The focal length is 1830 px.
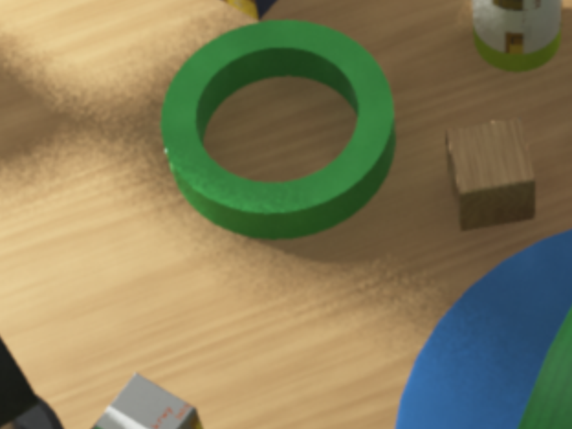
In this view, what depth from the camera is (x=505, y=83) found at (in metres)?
0.884

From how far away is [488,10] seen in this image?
2.801 feet

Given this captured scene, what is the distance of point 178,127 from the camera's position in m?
0.861

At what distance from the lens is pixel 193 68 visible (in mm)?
877

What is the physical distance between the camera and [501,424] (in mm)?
785

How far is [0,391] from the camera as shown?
2.278 ft

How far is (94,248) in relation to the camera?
86.0 cm
